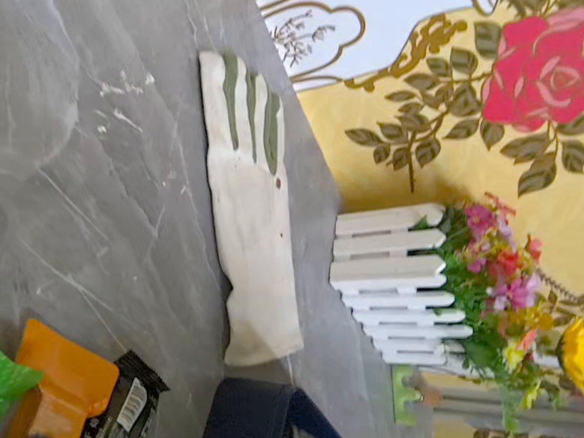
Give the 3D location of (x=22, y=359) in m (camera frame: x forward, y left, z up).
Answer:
(0.233, 0.136, -0.067)

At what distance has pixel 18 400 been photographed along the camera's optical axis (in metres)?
0.238

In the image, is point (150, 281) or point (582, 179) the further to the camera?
point (582, 179)

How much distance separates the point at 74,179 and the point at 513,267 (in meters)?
0.466

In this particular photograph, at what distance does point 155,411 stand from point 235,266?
138 millimetres

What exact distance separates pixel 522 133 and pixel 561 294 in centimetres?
25.2

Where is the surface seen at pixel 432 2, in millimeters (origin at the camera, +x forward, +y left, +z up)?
(548, -133, 206)

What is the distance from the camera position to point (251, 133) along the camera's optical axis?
475mm

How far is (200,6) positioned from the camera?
436 mm

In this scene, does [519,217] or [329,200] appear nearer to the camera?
[329,200]

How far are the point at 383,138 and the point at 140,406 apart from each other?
46.5 centimetres

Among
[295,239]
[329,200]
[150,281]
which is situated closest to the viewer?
[150,281]

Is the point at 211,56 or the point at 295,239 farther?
the point at 295,239

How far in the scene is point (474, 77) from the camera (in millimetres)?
595

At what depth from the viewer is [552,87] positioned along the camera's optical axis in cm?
59.1

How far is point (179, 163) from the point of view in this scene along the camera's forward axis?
38.3 centimetres

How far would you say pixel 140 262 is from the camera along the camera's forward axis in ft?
1.090

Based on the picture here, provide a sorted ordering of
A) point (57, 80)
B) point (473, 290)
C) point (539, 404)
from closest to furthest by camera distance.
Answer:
point (57, 80), point (473, 290), point (539, 404)

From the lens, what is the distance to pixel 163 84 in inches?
14.79

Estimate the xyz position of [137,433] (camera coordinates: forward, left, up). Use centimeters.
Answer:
(29.6, 9.4, -12.0)

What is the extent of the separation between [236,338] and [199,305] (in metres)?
0.045

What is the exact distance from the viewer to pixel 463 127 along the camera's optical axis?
0.639m

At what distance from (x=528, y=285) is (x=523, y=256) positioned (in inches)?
1.55
